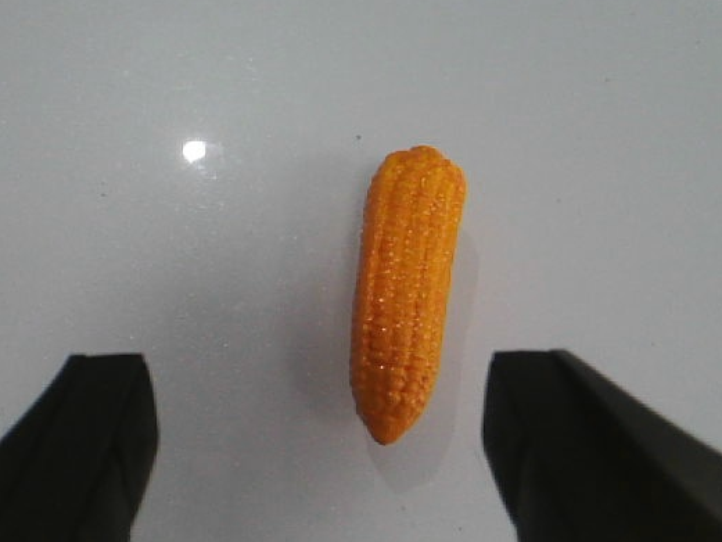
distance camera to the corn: 0.31 m
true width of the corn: 0.04 m
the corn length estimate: 0.14 m
